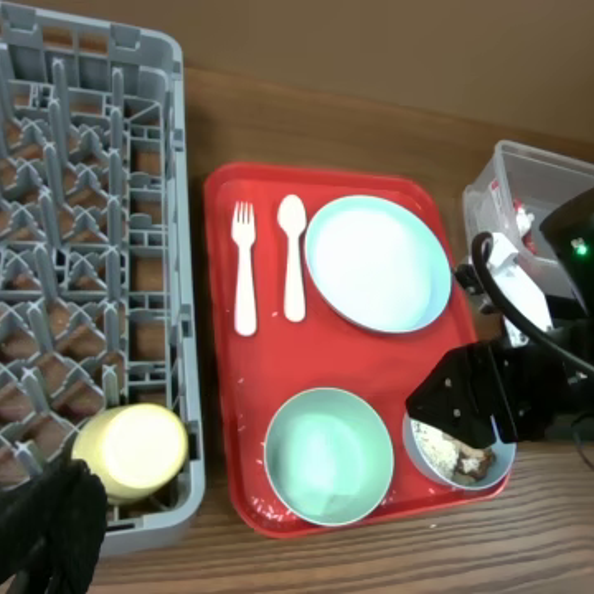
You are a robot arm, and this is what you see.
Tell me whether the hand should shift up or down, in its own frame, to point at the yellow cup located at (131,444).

Shift down.

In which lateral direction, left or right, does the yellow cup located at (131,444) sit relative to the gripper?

Easy: left.

